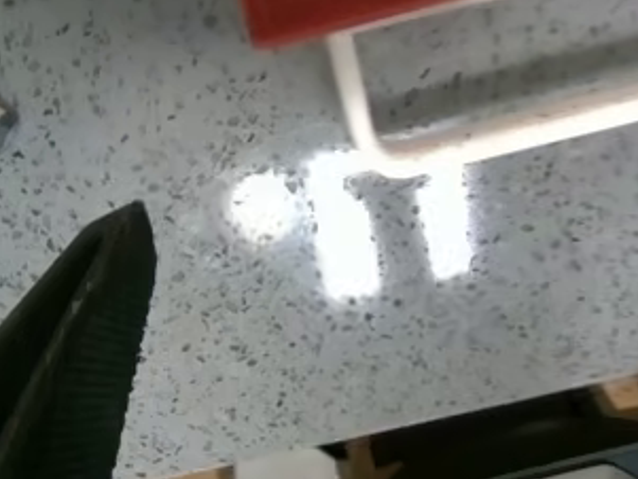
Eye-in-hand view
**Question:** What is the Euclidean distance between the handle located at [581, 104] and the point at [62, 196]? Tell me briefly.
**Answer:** Roughly 0.172 m.

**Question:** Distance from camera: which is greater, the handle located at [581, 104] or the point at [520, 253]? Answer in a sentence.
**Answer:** It's the point at [520, 253].

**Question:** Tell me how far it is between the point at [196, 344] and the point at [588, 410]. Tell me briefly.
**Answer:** 0.268 m or so.

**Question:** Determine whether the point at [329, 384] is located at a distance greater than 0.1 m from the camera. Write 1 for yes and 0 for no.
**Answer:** 1

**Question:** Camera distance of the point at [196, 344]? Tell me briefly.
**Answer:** Estimated at 0.261 m.

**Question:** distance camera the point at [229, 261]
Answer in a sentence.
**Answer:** It's about 0.250 m away.

